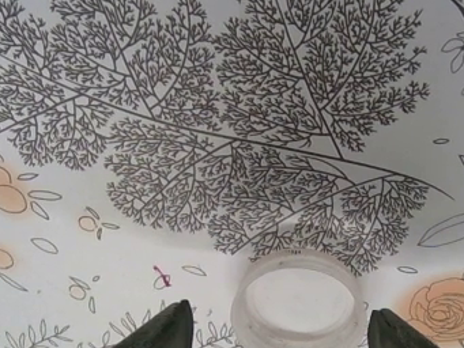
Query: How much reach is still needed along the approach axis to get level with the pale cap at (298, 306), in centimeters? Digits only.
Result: 1.6
